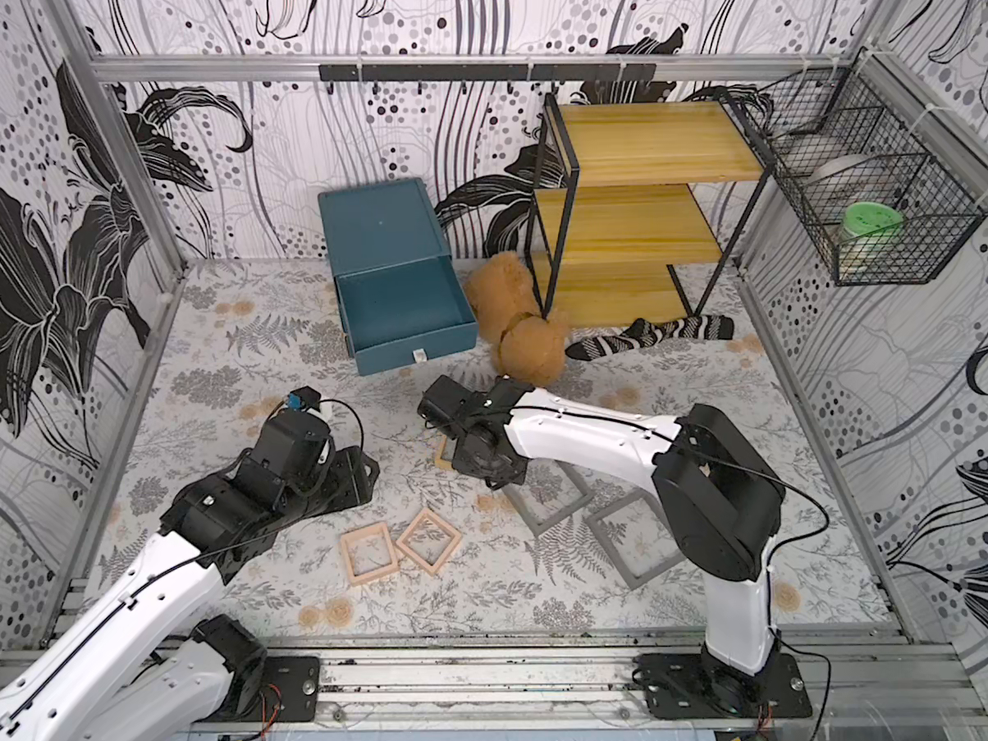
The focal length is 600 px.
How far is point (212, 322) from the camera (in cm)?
114.3
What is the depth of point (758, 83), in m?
0.982
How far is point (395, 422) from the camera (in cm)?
100.1
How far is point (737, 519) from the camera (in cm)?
49.8
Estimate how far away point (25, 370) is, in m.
0.825
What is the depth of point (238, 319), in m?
1.145
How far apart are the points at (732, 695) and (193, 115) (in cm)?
111.0
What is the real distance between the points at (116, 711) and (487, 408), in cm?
44.6
